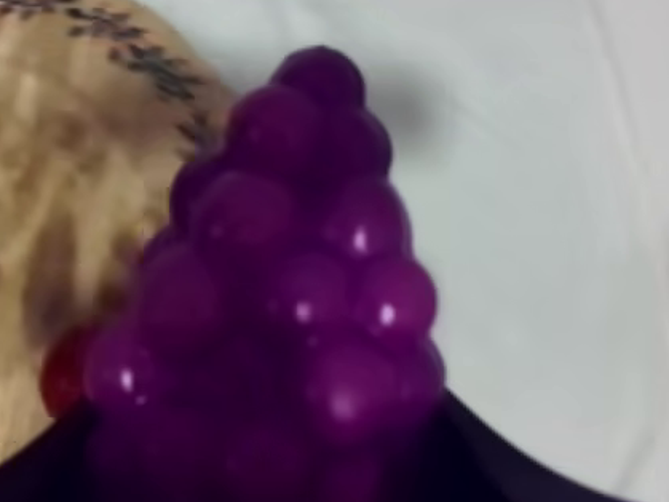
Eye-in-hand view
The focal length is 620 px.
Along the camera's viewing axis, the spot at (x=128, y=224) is 26 cm out.
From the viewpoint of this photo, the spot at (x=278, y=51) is 28 cm away.
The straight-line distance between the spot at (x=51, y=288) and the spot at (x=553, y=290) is 25 cm.
